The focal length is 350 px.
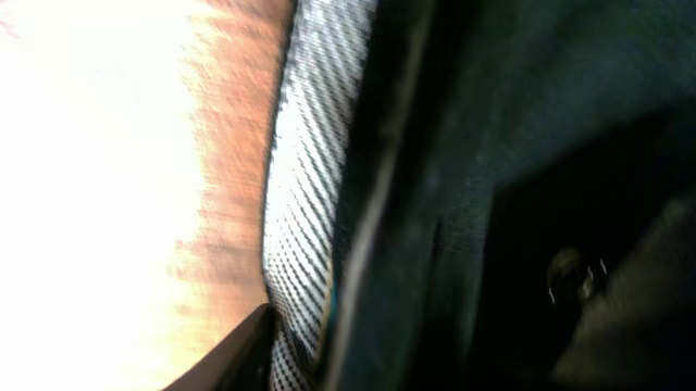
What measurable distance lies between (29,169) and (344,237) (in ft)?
0.204

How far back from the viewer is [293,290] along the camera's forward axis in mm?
81

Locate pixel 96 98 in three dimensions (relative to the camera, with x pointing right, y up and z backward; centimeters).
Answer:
(-4.5, 1.7, -6.2)

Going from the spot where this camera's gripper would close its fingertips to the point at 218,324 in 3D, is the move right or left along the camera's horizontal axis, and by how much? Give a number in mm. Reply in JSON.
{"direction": "left", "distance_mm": 36}

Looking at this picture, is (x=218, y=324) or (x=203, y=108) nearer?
(x=203, y=108)

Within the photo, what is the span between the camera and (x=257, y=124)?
0.069 meters

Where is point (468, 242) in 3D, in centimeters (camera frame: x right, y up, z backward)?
(2.8, -1.1, -8.3)

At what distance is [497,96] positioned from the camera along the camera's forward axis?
0.069 metres

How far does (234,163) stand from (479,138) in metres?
0.051

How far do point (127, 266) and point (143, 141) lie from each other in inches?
1.34

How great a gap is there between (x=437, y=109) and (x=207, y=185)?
5.0 centimetres

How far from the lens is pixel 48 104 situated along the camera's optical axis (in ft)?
0.201

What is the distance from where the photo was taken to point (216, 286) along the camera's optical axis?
0.298 ft

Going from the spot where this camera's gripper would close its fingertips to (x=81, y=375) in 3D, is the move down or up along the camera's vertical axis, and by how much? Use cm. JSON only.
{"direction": "down", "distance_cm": 1.9}

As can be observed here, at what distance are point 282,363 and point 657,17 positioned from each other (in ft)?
0.351

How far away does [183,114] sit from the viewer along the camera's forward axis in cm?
6.6

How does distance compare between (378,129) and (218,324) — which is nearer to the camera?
(378,129)

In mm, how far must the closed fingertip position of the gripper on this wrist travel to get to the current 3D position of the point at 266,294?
22

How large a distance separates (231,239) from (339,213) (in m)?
0.028

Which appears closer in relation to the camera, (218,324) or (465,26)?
(465,26)

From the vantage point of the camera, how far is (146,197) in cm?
7.4

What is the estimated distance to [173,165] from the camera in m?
0.071

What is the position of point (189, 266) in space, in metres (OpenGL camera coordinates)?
(-0.039, -0.017, -0.086)

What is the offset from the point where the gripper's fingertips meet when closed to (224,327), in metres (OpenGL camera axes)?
(-0.035, -0.004, -0.005)

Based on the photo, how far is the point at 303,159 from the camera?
71mm
